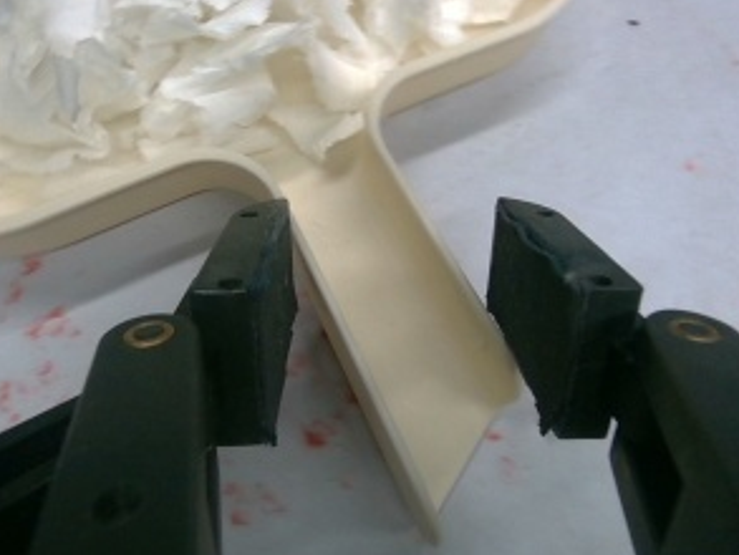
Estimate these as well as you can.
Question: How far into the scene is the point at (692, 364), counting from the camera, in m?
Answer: The point at (692, 364) sits about 0.069 m away.

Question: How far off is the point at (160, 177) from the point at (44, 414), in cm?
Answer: I'd say 5.6 cm.

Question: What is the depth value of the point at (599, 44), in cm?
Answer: Close to 14.8 cm.

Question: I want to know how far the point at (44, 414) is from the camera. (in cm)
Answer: Estimated at 7.1 cm.

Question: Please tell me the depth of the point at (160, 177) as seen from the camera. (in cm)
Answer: Its depth is about 11.2 cm.

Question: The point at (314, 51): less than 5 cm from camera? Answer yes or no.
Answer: No.

